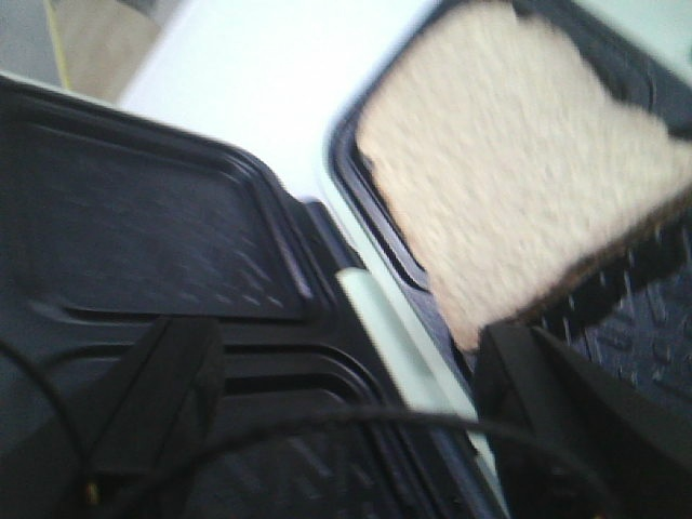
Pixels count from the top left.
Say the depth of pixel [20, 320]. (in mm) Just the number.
144
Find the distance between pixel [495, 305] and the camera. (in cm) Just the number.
19.8
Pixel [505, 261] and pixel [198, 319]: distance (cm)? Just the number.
13.1
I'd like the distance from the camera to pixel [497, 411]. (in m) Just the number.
0.097
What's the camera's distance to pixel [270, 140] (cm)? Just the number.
42.5
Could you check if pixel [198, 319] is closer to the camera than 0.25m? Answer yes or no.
yes
